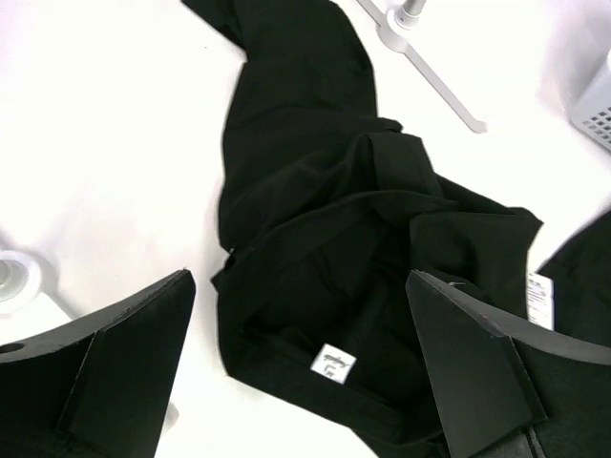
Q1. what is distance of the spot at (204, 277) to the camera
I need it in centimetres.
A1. 36.6 centimetres

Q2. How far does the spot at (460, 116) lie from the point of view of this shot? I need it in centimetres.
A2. 48.8 centimetres

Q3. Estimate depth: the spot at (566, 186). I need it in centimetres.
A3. 48.5 centimetres

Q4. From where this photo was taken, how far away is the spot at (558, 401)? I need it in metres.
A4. 0.063 metres

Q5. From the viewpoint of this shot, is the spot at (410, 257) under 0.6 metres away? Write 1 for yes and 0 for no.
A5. 1

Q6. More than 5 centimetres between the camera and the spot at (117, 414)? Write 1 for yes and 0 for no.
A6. 1

